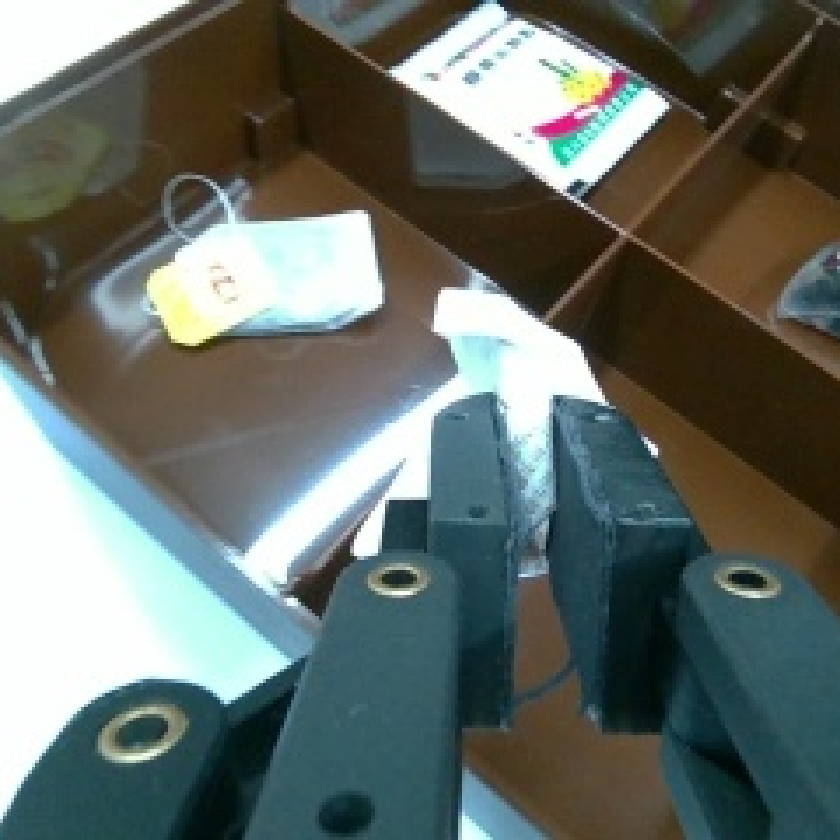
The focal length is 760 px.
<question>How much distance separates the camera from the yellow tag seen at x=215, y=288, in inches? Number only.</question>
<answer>8.6</answer>
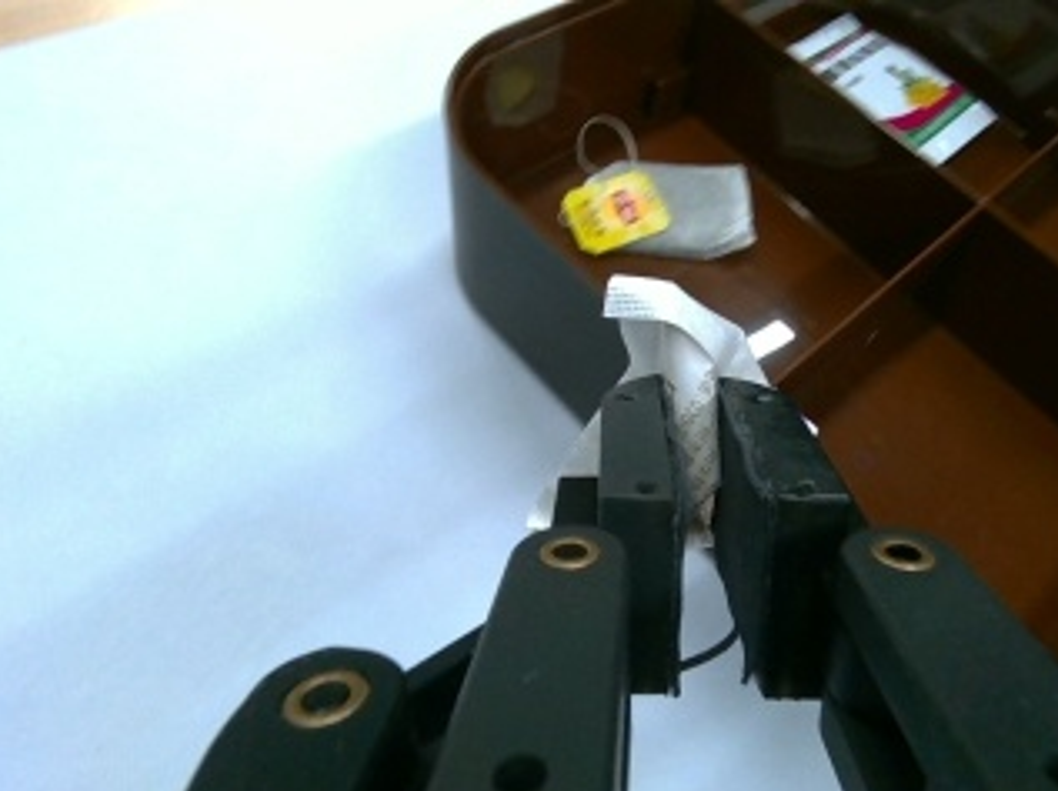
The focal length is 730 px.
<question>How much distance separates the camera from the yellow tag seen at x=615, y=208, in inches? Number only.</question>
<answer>9.8</answer>
